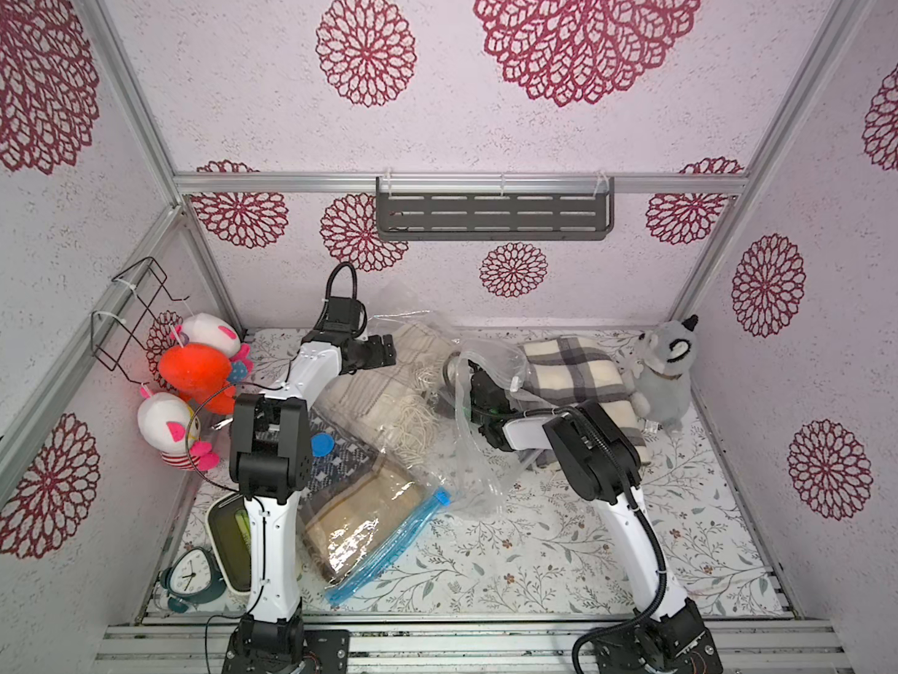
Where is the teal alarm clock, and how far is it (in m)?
(196, 577), 0.796 m
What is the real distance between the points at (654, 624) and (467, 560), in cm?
32.3
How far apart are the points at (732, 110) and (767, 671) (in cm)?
98.7
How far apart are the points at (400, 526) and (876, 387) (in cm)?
80.4
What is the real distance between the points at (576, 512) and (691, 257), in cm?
68.5
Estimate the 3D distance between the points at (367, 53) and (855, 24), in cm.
78.8
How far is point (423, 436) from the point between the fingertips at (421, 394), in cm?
11.3
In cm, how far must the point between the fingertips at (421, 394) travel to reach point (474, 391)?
19.3
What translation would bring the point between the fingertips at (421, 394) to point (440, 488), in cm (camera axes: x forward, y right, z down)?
-16.5, 4.2, 17.9
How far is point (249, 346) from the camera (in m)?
1.208
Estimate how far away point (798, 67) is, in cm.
79.9
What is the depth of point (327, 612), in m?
0.809
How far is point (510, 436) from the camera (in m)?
0.844
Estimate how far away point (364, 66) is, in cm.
79.9
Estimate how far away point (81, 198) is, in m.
0.723
